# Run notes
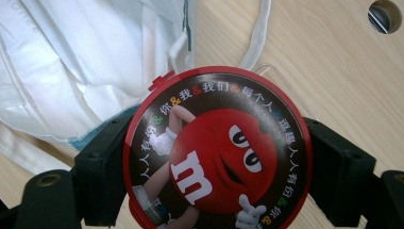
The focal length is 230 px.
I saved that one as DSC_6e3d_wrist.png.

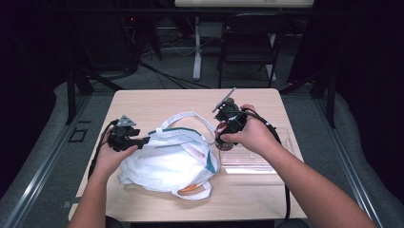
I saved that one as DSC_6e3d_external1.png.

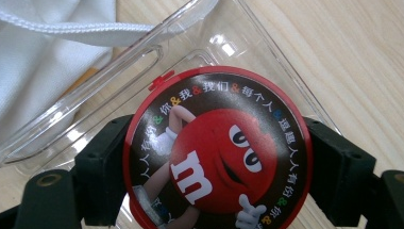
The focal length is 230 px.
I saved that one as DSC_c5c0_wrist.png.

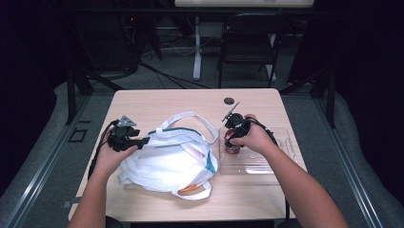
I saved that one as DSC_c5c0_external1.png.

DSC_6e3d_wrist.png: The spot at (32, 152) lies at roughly 23.5 centimeters from the camera.
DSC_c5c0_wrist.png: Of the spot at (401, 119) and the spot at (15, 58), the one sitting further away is the spot at (401, 119).
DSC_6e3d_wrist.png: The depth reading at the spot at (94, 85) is 24.6 centimeters.
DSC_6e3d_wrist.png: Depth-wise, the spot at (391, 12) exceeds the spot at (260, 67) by 4.7 centimeters.
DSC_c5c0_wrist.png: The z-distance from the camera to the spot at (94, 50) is 13.3 centimeters.
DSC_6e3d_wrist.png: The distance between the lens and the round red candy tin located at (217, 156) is 7.5 centimeters.
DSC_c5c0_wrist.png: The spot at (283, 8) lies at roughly 17.9 centimeters from the camera.
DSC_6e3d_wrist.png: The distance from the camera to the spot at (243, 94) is 7.6 centimeters.
